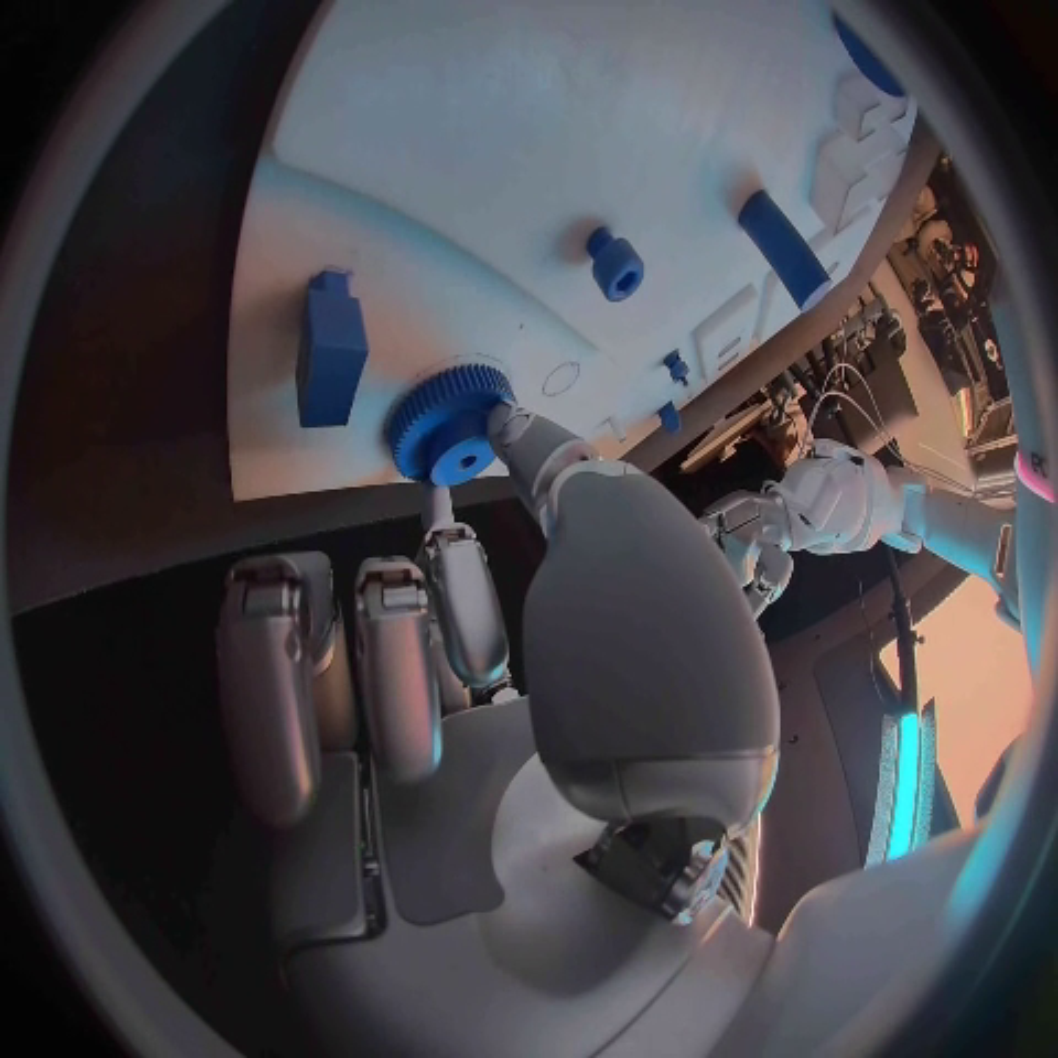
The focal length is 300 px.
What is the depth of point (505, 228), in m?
0.055
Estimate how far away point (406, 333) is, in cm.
8.2
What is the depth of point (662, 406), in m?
0.277
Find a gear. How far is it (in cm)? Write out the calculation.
Pixel: (452, 426)
Opposite edges: (429, 377), (476, 472)
Apparent size = √((476 - 429)² + (472 - 377)²) = 106 px
Real size ≈ 4.6 cm
Depth = focal length × real size / apparent size = 300 × 4.6 / 106 = 13.0 cm
